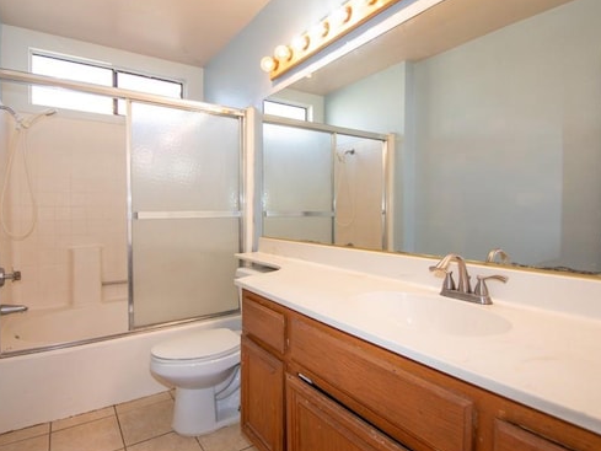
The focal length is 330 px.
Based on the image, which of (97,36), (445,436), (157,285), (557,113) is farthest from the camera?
(97,36)

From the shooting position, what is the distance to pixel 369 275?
147 centimetres

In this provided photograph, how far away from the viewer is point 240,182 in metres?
2.29

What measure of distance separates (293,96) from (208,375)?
1.62 metres

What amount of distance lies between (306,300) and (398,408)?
416 mm

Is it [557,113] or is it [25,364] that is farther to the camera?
[25,364]

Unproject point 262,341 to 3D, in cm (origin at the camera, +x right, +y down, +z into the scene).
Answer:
(-16, 46, 130)

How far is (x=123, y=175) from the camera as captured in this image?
2696 millimetres

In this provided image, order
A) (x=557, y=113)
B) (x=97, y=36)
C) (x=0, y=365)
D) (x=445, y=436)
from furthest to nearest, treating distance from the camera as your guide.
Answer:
1. (x=97, y=36)
2. (x=0, y=365)
3. (x=557, y=113)
4. (x=445, y=436)

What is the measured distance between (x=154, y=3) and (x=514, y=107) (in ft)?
7.25

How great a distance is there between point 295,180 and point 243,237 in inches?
22.0

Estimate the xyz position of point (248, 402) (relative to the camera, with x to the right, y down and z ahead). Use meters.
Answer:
(-0.23, 0.75, 1.39)

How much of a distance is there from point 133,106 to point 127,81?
126cm

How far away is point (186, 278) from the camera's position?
6.94ft

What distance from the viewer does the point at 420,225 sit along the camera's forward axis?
4.50 feet

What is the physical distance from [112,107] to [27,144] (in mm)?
732

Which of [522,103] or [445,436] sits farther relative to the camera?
[522,103]

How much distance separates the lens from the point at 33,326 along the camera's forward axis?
207cm

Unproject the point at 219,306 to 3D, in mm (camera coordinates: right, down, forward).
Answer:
(-576, 565, 2254)

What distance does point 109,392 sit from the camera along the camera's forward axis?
5.86 feet

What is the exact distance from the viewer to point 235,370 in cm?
179

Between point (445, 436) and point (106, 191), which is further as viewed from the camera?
point (106, 191)

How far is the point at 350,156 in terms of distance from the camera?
171cm
